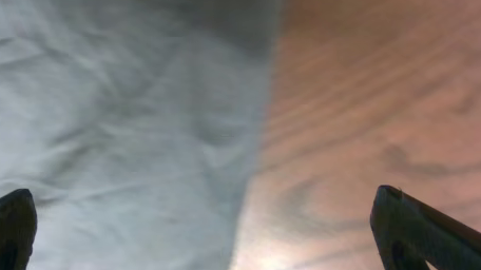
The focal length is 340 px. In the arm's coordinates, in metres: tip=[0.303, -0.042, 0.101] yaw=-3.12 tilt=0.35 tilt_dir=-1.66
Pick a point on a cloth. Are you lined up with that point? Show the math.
Cloth: pixel (73, 17)
Where the gripper would land: (193, 133)
Offset right in the image ≈ -0.071 m
Offset up in the image ≈ 0.069 m
Image right, in the arm's axes = (cos(yaw), sin(yaw)) = (cos(-3.12), sin(-3.12)) = (-1.000, -0.022)
Image up, in the arm's axes = (-sin(yaw), cos(yaw)) = (0.022, -1.000)
Move = offset right × image right + offset up × image up = -0.071 × (-1.000, -0.022) + 0.069 × (0.022, -1.000) = (0.073, -0.067) m
New position = tip + move = (0.303, -0.042) + (0.073, -0.067) = (0.376, -0.109) m
Length of the move = √(0.073² + (-0.067)²) = 0.099 m
Lined up (within 0.02 m)? 0.099 ≥ 0.02, so no
